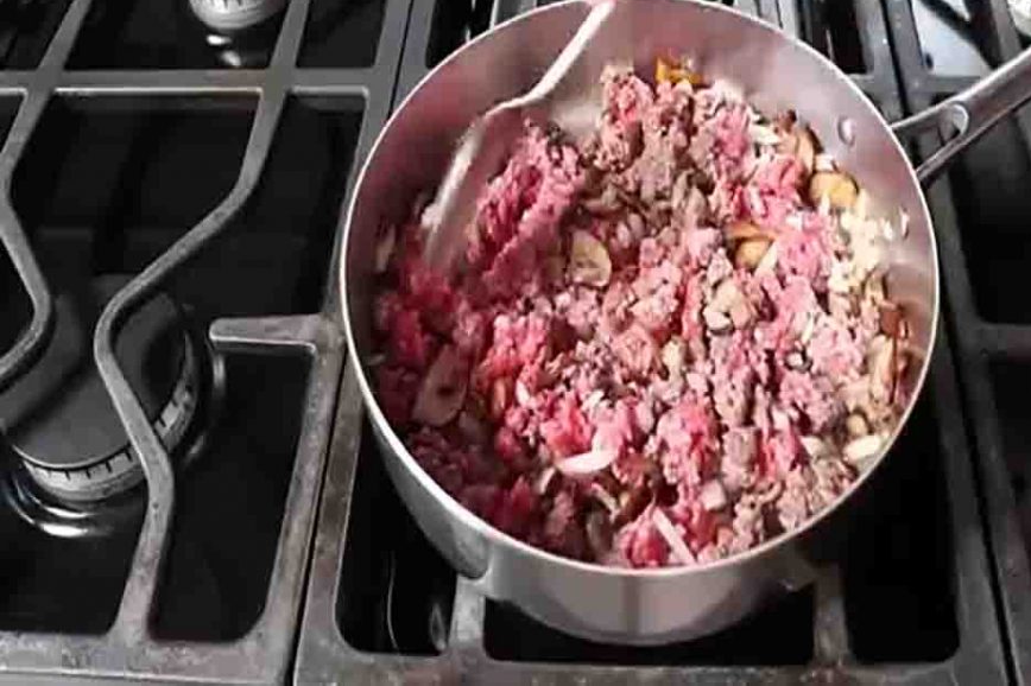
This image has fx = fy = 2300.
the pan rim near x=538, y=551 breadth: 20.2 centimeters.
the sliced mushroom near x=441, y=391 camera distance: 86.5 centimeters.
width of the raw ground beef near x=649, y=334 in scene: 19.0 centimeters.
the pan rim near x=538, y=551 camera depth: 77.2 centimeters.
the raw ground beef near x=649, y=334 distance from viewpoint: 88.2 centimeters.
